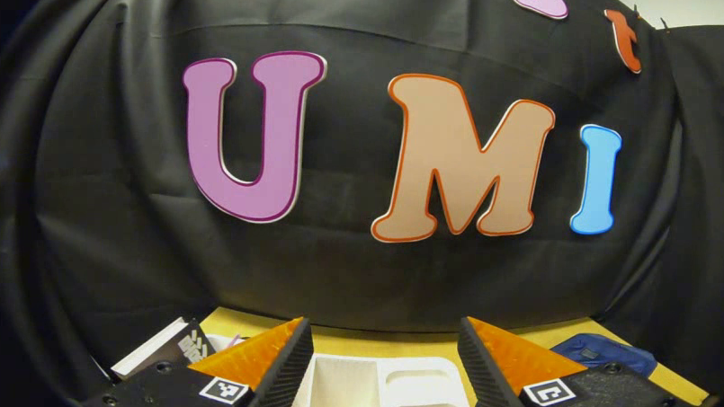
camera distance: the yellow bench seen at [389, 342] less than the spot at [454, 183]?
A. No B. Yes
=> A.
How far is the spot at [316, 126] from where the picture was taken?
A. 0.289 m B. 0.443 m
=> B.
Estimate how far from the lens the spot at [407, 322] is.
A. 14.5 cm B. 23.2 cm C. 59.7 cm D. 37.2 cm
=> C.
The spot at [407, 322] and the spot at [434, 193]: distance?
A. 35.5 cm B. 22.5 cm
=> A.
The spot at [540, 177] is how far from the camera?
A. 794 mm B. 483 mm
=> B.
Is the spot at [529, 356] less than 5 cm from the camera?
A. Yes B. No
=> B.
